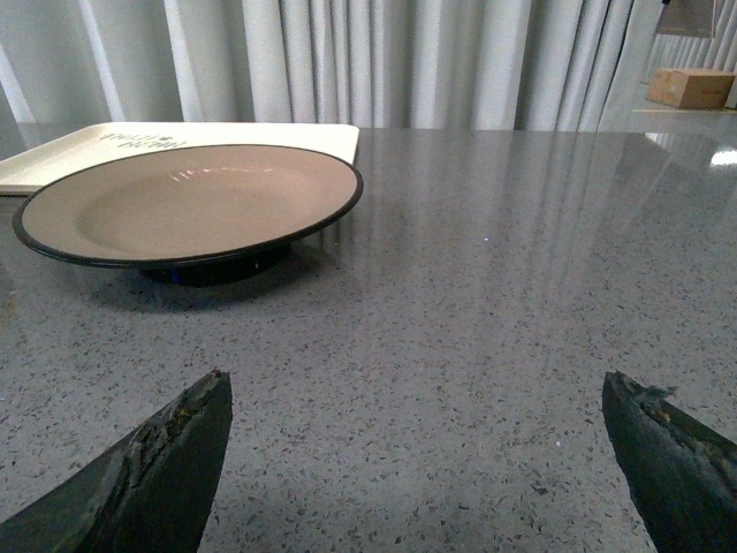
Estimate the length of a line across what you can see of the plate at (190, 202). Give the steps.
True size ≈ 21.0 cm
Edges: (14, 216), (342, 216)
Size in the image = 342 − 14 = 328 px
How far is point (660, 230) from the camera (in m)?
0.387
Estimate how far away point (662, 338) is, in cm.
26.0
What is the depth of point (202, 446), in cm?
8.5
